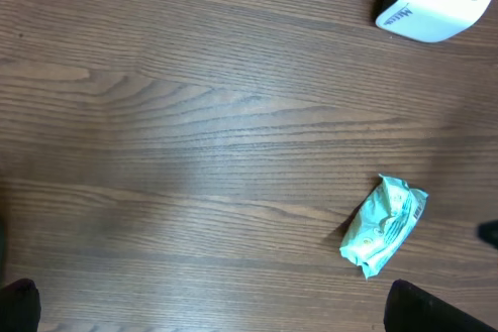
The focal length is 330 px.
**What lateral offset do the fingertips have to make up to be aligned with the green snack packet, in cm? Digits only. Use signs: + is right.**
21.3

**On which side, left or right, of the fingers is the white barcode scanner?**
right

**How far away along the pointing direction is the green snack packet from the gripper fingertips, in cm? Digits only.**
25.7

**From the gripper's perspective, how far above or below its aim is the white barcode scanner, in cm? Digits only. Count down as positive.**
-7.5

